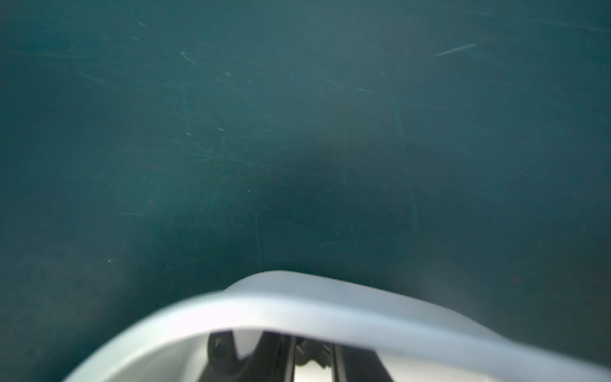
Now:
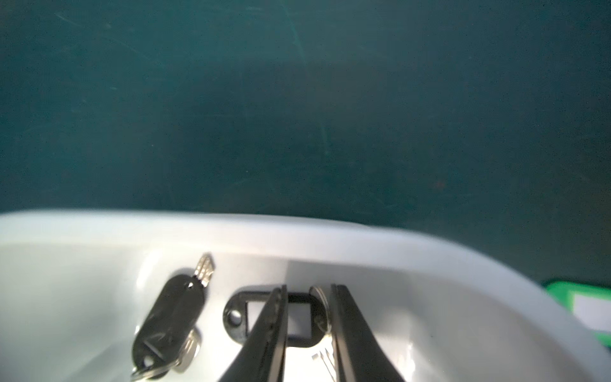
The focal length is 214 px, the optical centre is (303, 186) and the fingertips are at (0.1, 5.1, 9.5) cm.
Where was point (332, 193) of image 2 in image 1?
[416, 270]
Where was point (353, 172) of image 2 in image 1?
[438, 254]
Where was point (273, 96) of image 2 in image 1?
[372, 168]
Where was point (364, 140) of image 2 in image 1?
[451, 226]
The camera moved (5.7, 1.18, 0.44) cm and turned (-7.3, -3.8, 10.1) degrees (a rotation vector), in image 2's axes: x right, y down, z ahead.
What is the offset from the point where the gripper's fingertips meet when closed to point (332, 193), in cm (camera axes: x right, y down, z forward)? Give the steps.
Same point in image 1: (416, 270)
Lens distortion: small
With the camera's turn undone = (416, 270) rotated by (7.3, 3.8, -10.1) degrees = (441, 221)
Disparity in x = 441 - 332 = 109 px
Pixels from centre = 441 - 303 = 138 px
Depth = (focal length * move right - pixels from centre * move ahead) / disparity = (214 * 5.7 - 138 * 0.44) / 109 = (1219.8 - 60.72) / 109 = 1159.08 / 109 = 10.6 cm
Right of the camera = (x - centre x) * depth / focal length = (332 - 303) * 10.6 / 214 = 1.4 cm
Down from the camera = (y - centre y) * depth / focal length = (193 - 186) * 10.6 / 214 = 0.3 cm
From the fingertips = (right, down, depth) - fingertips = (1.4, 0.3, 10.6) - (0.1, 5.1, 9.5) = (1.3, -4.8, 1.1) cm
If I closed now, would that point be between the fingertips? no
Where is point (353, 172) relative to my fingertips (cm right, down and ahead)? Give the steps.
Same point in image 1: (438, 254)
Lens distortion: small
With the camera's turn undone = (438, 254) rotated by (7.3, 3.8, -10.1) degrees = (463, 201)
Disparity in x = 463 - 353 = 110 px
Pixels from centre = 463 - 303 = 160 px
Depth = (focal length * move right - pixels from centre * move ahead) / disparity = (214 * 5.7 - 160 * 0.44) / 110 = (1219.8 - 70.4) / 110 = 1149.4 / 110 = 10.4 cm
Right of the camera = (x - centre x) * depth / focal length = (353 - 303) * 10.4 / 214 = 2.4 cm
Down from the camera = (y - centre y) * depth / focal length = (172 - 186) * 10.4 / 214 = -0.7 cm
From the fingertips = (right, down, depth) - fingertips = (2.4, -0.7, 10.4) - (0.1, 5.1, 9.5) = (2.3, -5.8, 0.9) cm
If I closed now, would that point be between the fingertips? no
